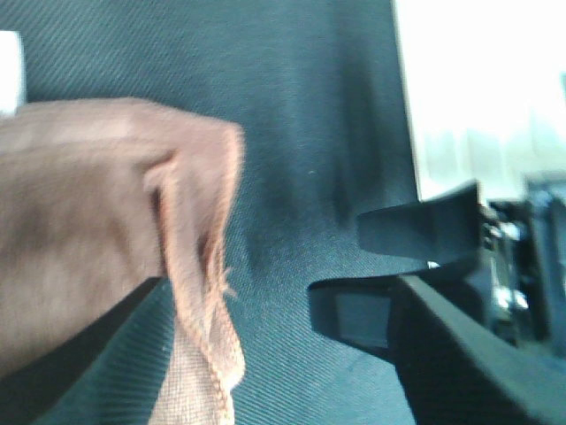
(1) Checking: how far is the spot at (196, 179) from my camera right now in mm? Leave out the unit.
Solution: 204
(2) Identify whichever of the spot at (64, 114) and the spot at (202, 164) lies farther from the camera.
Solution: spot at (202, 164)
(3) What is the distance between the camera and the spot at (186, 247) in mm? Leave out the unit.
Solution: 196
